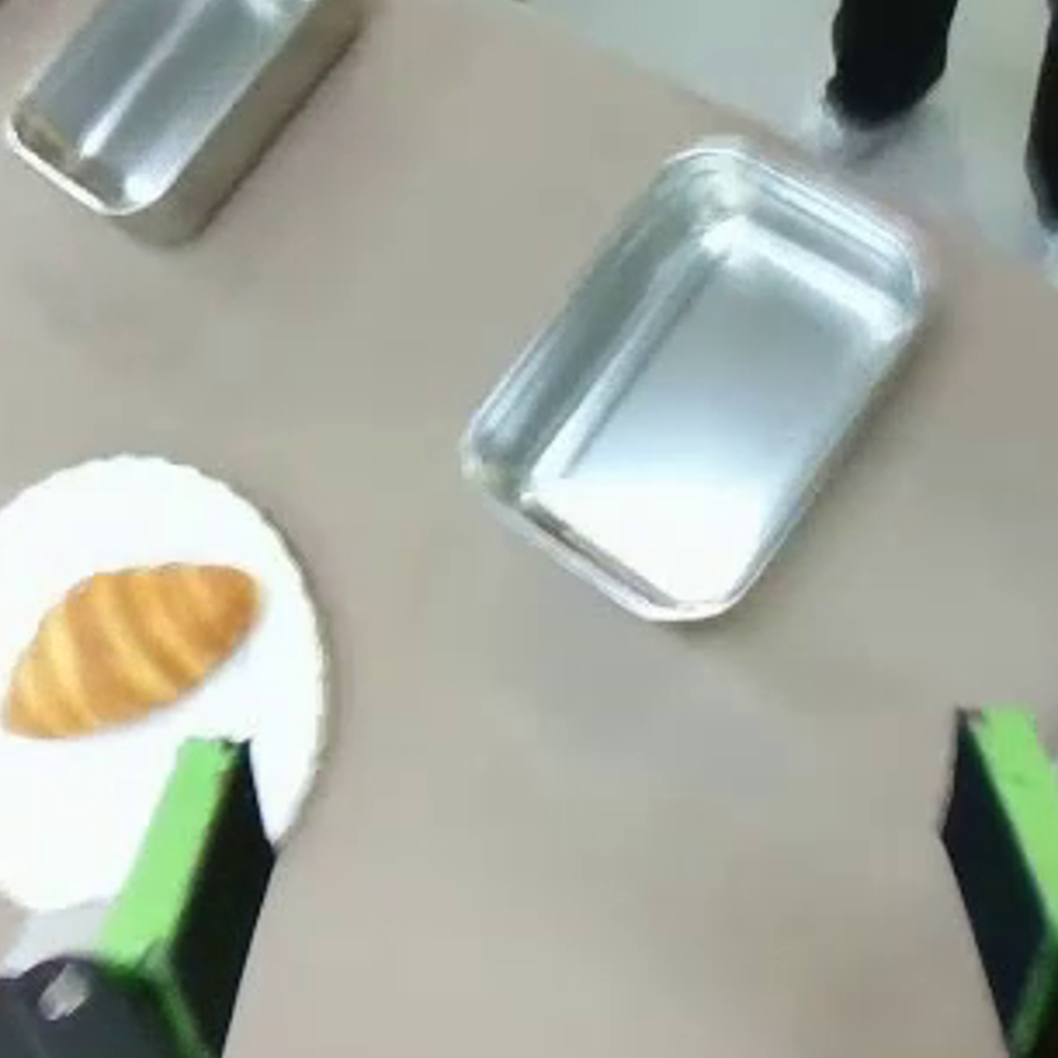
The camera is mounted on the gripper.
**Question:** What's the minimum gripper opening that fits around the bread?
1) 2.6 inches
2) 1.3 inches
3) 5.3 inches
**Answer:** 1

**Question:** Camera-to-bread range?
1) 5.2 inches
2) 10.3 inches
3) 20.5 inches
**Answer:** 3

